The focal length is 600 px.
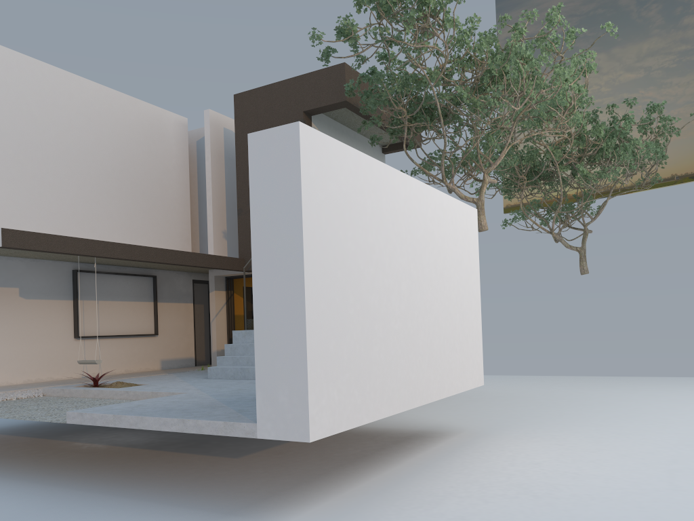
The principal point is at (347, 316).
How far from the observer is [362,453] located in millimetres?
6971

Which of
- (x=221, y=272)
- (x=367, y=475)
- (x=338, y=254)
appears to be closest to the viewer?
(x=338, y=254)

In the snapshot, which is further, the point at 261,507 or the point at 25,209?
the point at 25,209

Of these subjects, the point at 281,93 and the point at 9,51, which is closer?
the point at 9,51

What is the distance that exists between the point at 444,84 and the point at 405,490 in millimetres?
6634

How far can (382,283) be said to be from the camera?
5.49m

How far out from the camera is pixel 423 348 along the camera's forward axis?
20.6 ft

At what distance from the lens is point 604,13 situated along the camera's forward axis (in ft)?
65.0

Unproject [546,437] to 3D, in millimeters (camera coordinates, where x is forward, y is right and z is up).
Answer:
(7519, 2508, -1516)

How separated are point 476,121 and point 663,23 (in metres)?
13.2

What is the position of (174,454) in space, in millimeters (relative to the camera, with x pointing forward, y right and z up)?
(7310, -2107, -1673)

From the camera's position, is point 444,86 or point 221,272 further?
point 221,272

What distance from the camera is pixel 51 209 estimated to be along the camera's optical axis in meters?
10.9

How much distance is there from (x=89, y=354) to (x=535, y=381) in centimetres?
1009

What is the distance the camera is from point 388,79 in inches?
381

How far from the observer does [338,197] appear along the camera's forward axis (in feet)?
15.9

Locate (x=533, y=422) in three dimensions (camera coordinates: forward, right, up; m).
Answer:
(8.66, 2.70, -1.53)

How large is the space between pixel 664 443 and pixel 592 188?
8.47 meters

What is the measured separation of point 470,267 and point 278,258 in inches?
150

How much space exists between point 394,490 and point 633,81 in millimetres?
18741

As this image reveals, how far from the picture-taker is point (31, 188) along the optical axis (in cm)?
1060

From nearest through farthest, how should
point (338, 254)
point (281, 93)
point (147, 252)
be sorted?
point (338, 254) < point (147, 252) < point (281, 93)

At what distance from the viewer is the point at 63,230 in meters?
11.1
